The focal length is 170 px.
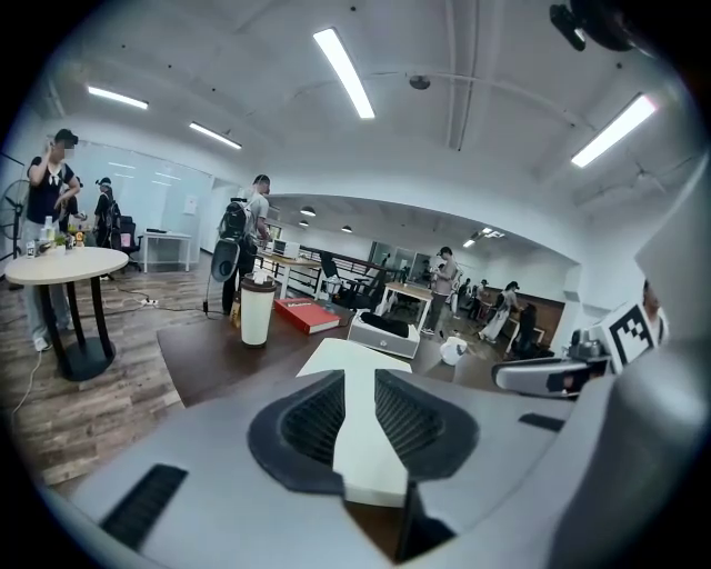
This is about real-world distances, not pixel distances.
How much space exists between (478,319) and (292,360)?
5267 mm

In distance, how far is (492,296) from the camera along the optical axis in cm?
388.2

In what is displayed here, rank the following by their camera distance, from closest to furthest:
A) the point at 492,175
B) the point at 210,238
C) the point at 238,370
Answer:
the point at 238,370
the point at 492,175
the point at 210,238

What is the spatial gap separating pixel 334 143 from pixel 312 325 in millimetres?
3806

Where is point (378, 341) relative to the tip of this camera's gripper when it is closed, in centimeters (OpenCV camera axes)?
(6.3, 13.8, 44.7)

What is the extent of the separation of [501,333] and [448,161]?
4.260 m

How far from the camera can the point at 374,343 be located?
558 millimetres

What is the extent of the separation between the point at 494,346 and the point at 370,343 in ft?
13.584

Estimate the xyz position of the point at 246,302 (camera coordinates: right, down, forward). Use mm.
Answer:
(-268, 40, 359)

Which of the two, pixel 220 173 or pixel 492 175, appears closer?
pixel 492 175

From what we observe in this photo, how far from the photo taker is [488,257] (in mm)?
3990

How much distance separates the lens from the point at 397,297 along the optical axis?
13.570 feet

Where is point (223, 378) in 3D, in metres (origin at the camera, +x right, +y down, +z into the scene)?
(-0.274, 0.189, 0.263)

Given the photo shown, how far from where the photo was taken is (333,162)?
2.917 meters

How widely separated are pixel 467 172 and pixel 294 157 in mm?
3605

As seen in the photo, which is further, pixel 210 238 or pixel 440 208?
pixel 210 238

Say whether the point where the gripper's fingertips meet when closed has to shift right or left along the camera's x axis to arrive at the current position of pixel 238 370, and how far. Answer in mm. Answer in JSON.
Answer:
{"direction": "left", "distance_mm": 271}

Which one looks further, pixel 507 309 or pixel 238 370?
pixel 507 309

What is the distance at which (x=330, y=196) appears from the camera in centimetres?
308.2

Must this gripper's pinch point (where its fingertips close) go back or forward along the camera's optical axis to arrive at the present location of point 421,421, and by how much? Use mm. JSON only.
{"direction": "back", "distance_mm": 50}

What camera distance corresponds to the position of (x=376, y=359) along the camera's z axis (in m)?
0.397

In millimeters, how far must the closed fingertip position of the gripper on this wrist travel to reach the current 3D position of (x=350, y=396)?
239

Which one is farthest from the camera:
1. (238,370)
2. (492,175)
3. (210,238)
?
(210,238)

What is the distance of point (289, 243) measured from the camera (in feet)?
8.180

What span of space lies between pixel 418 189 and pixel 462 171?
0.824 m

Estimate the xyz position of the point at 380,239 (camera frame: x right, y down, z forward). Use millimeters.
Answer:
(664, -1356, 4726)

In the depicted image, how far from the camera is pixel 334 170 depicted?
2.947 metres
